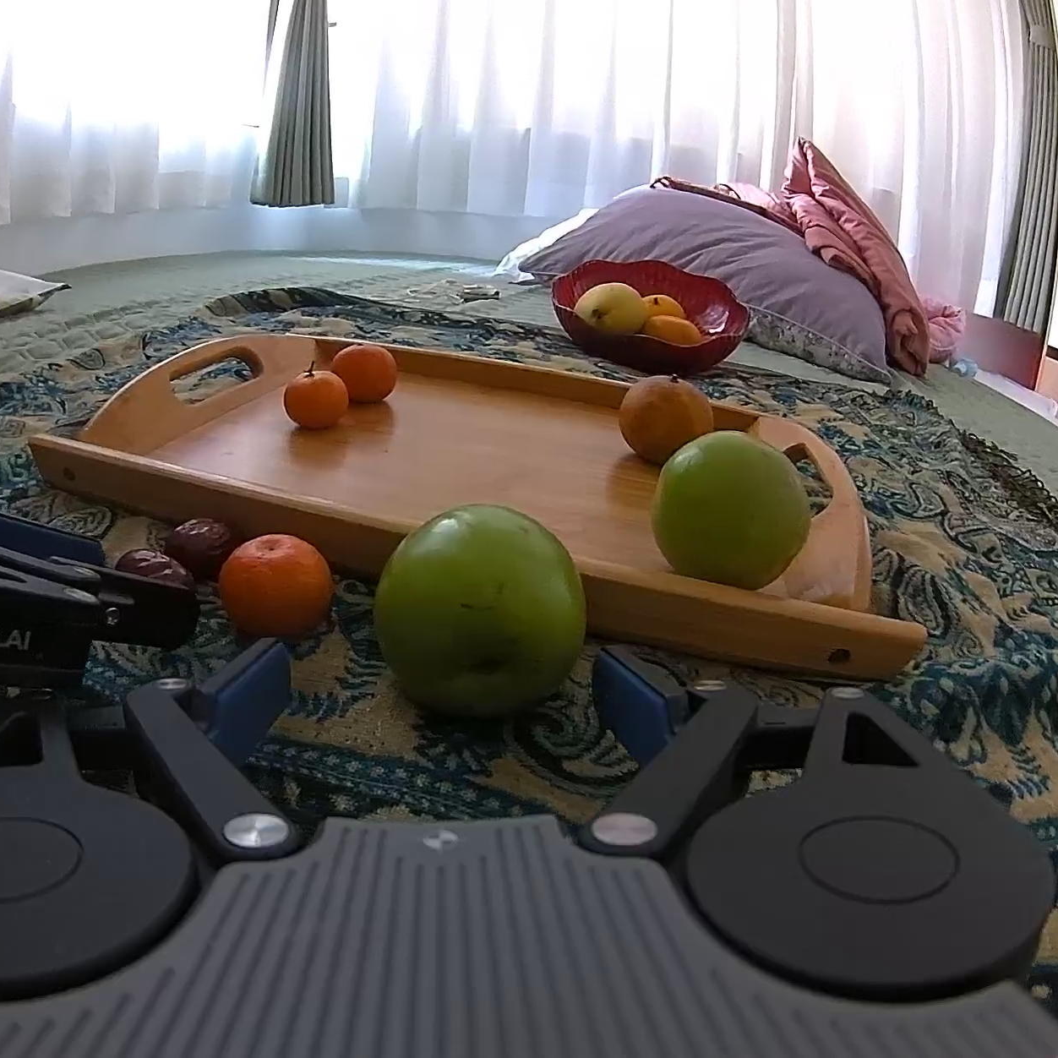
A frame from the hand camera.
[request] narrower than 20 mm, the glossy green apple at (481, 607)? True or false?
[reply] false
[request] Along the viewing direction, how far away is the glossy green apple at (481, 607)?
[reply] 5.8 in or so.
